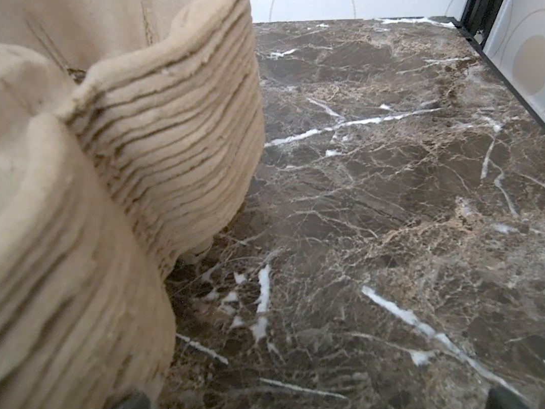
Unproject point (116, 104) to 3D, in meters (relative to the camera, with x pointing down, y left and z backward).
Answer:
(-0.024, 0.040, -0.097)

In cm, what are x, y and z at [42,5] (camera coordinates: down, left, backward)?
(-7.7, 9.4, -15.7)

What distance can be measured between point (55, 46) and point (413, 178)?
206 millimetres

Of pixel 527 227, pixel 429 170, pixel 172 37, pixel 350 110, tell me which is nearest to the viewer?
pixel 172 37

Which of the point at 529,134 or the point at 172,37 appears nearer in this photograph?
the point at 172,37

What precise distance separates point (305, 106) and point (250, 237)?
0.417ft

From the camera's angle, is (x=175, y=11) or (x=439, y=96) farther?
(x=439, y=96)

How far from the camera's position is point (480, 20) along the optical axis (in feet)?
1.289

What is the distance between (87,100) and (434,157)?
0.718 feet

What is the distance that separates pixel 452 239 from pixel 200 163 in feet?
0.511

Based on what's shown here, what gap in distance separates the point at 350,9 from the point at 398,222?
307 mm

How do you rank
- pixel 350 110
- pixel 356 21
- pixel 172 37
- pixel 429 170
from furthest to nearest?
pixel 356 21
pixel 350 110
pixel 429 170
pixel 172 37

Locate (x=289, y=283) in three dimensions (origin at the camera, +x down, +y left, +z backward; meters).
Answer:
(0.040, -0.010, -0.183)

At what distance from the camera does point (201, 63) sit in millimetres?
110

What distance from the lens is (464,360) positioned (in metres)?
0.152

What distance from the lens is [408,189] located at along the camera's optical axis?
0.720 feet

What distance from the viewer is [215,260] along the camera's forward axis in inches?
7.69

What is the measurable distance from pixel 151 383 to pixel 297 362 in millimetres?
75

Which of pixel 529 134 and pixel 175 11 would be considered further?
pixel 529 134

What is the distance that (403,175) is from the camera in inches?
8.95

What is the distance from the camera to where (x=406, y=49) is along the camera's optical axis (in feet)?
1.088

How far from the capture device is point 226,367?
6.29 inches

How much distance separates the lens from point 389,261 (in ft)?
0.613
